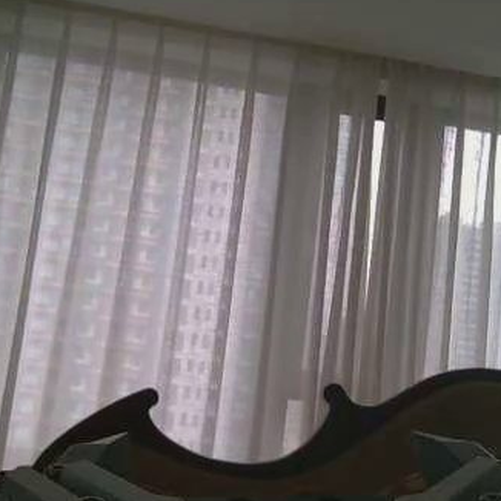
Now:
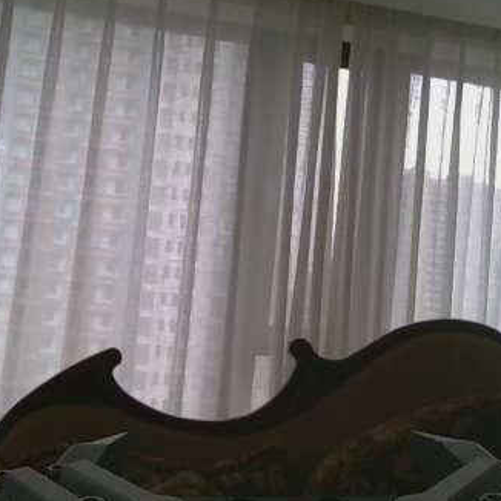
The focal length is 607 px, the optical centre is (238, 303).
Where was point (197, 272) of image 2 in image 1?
[232, 316]
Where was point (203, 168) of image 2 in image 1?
[240, 213]
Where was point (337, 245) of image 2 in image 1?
[371, 291]
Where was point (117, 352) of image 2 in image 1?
[154, 393]
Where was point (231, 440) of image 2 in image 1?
[263, 483]
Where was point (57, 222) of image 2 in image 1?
[93, 261]
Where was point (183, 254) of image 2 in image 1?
[218, 297]
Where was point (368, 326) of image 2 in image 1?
[401, 375]
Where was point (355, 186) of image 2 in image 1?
[389, 234]
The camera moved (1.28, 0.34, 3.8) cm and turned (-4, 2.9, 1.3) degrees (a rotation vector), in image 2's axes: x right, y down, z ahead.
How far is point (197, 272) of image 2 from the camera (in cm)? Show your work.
Match in image 1: (232, 316)
Lens distortion: small
Corrected for the turn = (232, 316) rotated by (4, -2.9, -1.3) degrees = (201, 274)
Disparity in x = 201 - 197 = 4 px, too small to triangulate
Estimated depth ≈ 228.1 cm
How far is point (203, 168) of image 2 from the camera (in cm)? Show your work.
Match in image 1: (240, 213)
Lens distortion: small
Corrected for the turn = (240, 213) rotated by (4, -2.9, -1.3) degrees = (207, 169)
Disparity in x = 207 - 203 = 4 px, too small to triangulate
Estimated depth ≈ 230.0 cm
